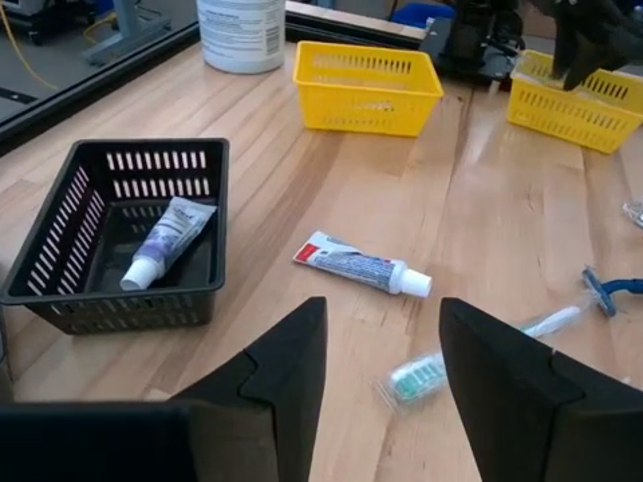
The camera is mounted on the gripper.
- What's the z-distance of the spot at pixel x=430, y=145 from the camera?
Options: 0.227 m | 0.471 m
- 0.471 m
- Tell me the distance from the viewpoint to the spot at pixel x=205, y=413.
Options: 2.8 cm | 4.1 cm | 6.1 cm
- 4.1 cm
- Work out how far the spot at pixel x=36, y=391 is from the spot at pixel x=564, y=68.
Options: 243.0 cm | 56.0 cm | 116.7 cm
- 56.0 cm
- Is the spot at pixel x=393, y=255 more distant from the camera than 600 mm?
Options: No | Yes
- No
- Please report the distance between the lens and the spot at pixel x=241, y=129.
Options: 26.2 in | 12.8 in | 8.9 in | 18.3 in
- 18.3 in
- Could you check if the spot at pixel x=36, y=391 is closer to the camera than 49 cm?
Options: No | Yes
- Yes
